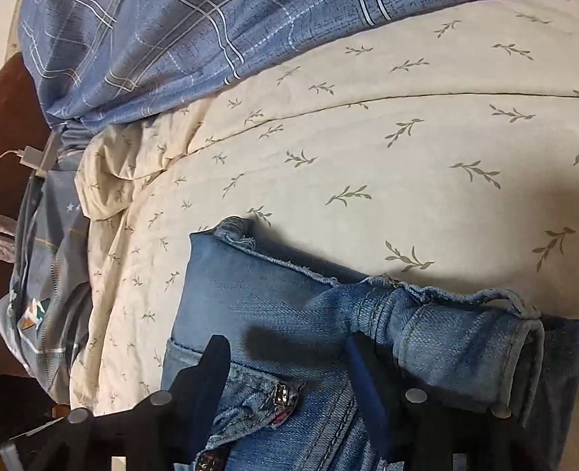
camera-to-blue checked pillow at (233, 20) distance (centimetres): 23.9
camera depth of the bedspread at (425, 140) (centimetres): 14.6
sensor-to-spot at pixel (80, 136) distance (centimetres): 43.4
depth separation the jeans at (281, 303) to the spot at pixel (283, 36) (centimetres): 9.5
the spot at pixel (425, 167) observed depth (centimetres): 14.2
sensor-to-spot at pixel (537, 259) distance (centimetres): 9.4
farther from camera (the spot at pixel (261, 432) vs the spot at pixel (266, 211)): spot at pixel (266, 211)
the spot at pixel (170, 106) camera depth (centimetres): 33.4
